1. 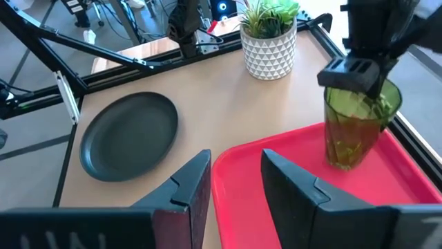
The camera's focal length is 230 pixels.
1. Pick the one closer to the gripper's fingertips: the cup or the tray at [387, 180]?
the cup
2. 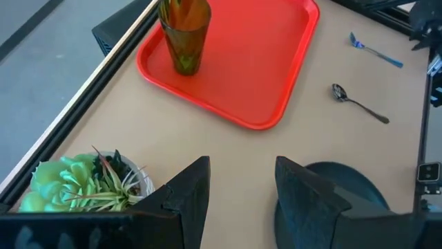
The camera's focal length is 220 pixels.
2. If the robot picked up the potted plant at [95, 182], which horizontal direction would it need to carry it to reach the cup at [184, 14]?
right
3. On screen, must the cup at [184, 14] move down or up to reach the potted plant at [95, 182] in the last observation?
down
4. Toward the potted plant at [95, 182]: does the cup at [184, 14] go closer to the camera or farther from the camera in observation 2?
closer
